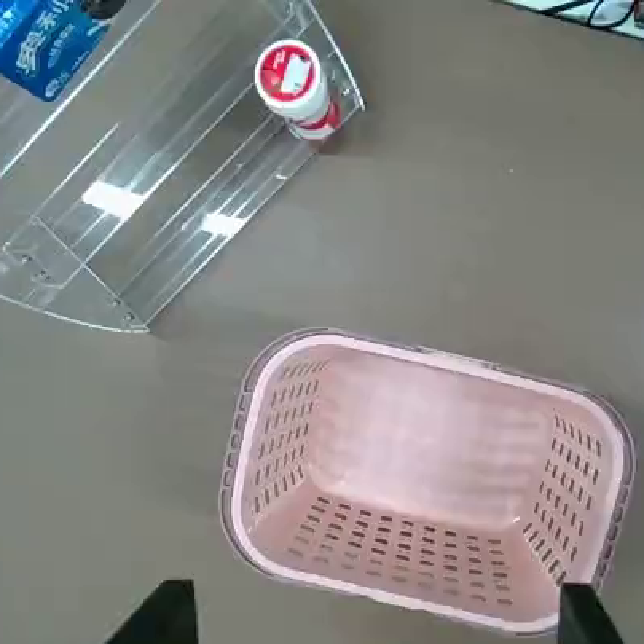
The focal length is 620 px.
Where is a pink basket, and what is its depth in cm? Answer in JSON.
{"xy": [445, 485], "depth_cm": 63.7}
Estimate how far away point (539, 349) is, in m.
0.625
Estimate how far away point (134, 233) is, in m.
0.618
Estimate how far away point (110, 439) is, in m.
0.648
